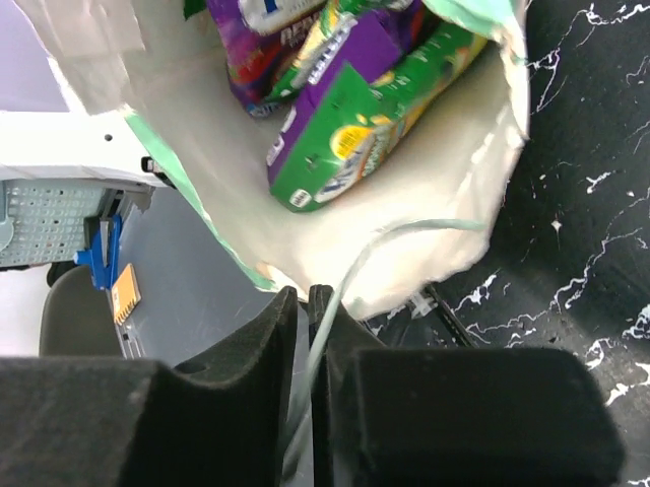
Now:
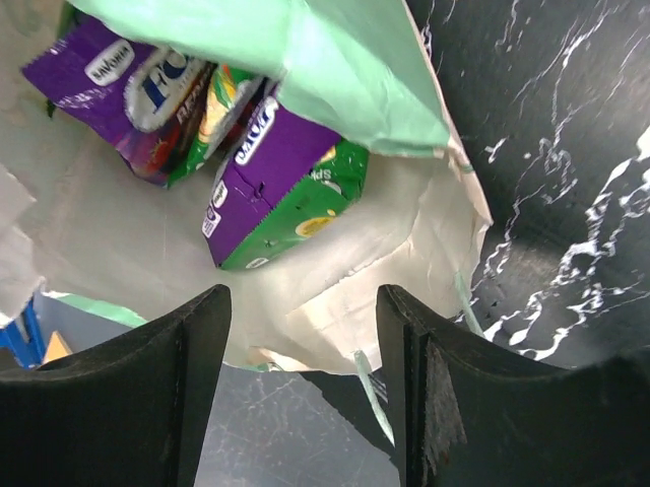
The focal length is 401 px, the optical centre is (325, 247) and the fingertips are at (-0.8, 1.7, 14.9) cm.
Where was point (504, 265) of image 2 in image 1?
[574, 301]
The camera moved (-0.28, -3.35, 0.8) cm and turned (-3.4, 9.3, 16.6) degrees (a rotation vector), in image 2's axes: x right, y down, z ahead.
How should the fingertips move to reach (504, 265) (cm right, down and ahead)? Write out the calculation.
Match in image 1: (574, 301)
Lens distortion: small
Corrected for the turn = (574, 301) rotated by (3.4, -9.3, -16.6) degrees = (493, 216)
Shift in y = 216 − 265 = -49 px
Pixels from centre = 216 − 247 = -31 px
Depth = (focal length × move down − pixels from centre × move ahead) / shift = (401 × (-3.35) − (-31) × 0.8) / (-49) = (-1343.35 − (-24.8)) / (-49) = -1318.55 / (-49) = 26.9 cm
Right of the camera = (x − centre x) × depth / focal length = (504 − 325) × 26.9 / 401 = 12.0 cm
Down from the camera = (y − centre y) × depth / focal length = (265 − 247) × 26.9 / 401 = 1.2 cm
From the fingertips = (right, down, depth) − fingertips = (12.0, 1.2, 26.9) − (-0.8, 1.7, 14.9) = (12.8, -0.5, 12.0) cm
Is that point where the fingertips would close? no
